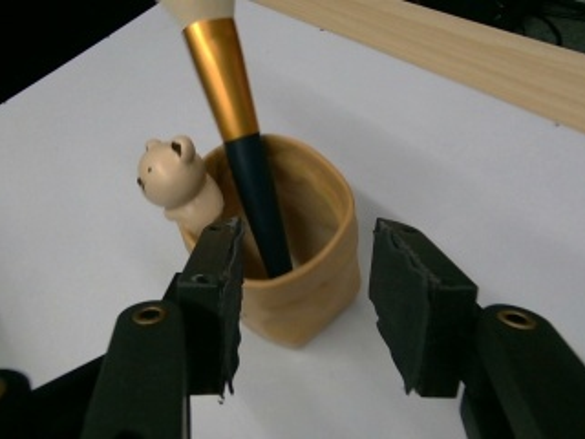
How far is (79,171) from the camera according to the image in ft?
0.992

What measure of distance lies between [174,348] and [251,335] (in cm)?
15.3

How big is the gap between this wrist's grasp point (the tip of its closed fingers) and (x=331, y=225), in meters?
0.073

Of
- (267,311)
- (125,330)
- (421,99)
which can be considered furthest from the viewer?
(421,99)

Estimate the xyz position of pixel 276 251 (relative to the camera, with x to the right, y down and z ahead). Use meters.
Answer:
(-0.007, 0.014, 0.177)

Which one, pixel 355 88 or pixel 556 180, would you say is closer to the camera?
pixel 556 180

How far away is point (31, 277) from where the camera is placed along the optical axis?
0.255 metres

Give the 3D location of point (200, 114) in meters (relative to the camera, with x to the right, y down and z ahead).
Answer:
(-0.074, -0.083, 0.311)

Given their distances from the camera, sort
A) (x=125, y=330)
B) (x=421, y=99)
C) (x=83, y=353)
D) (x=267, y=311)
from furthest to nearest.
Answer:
(x=421, y=99)
(x=83, y=353)
(x=267, y=311)
(x=125, y=330)

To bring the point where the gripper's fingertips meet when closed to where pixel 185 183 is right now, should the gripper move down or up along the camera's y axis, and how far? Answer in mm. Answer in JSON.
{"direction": "up", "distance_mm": 22}

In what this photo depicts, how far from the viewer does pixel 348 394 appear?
184mm

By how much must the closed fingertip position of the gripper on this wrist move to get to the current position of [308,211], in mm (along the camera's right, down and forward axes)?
(6, -13, 81)

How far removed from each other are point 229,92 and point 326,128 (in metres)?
0.126

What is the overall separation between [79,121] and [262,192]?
0.253m

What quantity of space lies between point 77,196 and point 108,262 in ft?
0.238

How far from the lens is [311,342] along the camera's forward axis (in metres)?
0.199

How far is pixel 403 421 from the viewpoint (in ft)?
0.572

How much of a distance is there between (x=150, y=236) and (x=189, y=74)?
0.166 meters

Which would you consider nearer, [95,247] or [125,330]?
[125,330]

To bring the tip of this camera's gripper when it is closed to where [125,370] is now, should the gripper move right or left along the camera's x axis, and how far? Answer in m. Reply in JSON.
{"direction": "left", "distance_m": 0.026}

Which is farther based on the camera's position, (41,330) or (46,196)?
(46,196)

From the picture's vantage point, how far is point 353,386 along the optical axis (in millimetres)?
185

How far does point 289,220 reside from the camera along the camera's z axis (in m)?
0.202

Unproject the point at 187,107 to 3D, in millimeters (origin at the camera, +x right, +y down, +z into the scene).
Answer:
(-86, -92, 319)

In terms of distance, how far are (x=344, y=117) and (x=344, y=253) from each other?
15.6 centimetres

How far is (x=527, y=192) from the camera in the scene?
0.229 meters

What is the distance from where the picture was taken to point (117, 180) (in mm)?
289
